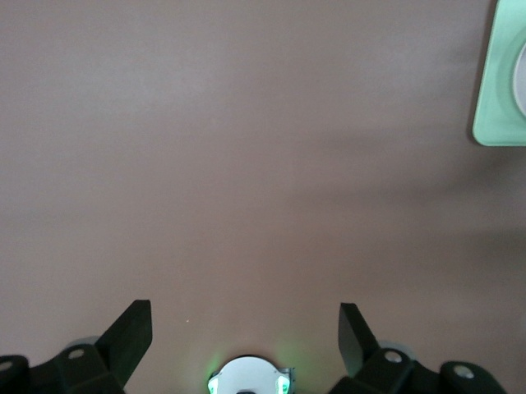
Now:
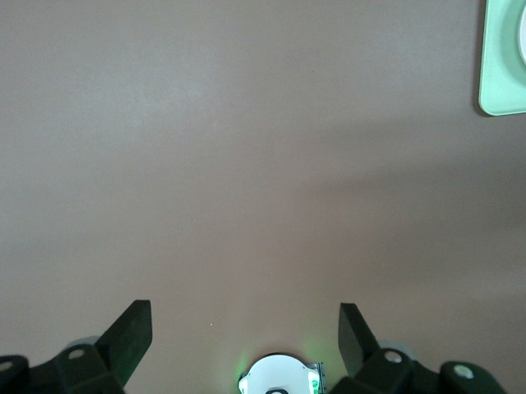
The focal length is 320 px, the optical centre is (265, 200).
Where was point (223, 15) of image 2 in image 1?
[234, 13]
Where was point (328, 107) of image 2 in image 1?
[328, 117]
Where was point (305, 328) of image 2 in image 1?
[280, 333]
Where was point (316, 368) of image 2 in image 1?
[287, 373]
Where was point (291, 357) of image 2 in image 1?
[263, 360]
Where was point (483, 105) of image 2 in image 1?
[476, 133]
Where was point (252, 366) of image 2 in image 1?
[224, 366]
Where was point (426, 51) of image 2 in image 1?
[429, 75]
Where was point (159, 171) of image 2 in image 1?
[152, 161]
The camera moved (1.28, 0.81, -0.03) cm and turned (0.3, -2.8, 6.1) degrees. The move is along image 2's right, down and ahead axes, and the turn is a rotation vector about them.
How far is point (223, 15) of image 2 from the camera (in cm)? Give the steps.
In image 1: (234, 13)
Lens distortion: small
Corrected for the turn = (234, 13) rotated by (-0.3, 2.8, -6.1) degrees = (230, 20)
Shift in x = 230 - 223 = 7 px, too small to triangulate
Depth by eye ~ 53.6 cm
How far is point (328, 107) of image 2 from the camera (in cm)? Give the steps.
In image 1: (328, 117)
Lens distortion: small
Corrected for the turn = (328, 117) rotated by (-0.3, 2.8, -6.1) degrees = (335, 111)
Shift in x = 335 - 328 = 7 px, too small to triangulate
Depth by eye ~ 57.6 cm
